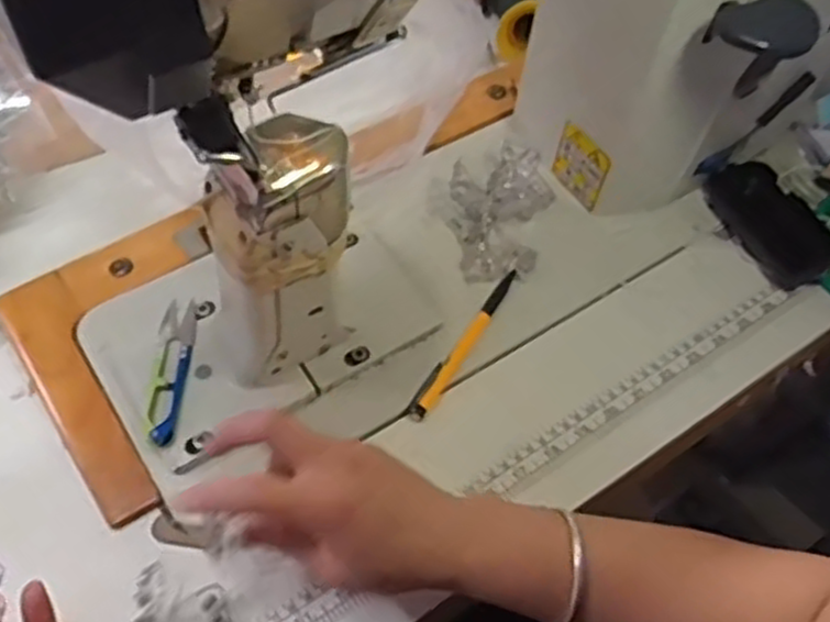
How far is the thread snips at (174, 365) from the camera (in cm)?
53.8
